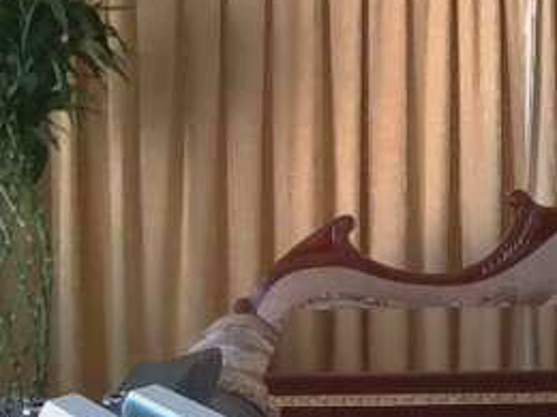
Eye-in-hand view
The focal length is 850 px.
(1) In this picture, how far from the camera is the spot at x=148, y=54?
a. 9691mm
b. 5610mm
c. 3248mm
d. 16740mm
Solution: c. 3248mm
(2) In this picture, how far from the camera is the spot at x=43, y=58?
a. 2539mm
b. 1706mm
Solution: a. 2539mm
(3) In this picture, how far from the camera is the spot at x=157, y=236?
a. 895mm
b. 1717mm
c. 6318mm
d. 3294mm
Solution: d. 3294mm
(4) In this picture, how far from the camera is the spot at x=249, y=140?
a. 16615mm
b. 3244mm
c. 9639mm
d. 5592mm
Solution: b. 3244mm
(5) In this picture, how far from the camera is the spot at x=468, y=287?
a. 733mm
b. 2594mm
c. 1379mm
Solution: b. 2594mm
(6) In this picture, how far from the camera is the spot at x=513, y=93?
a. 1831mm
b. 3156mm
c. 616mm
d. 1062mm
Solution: b. 3156mm
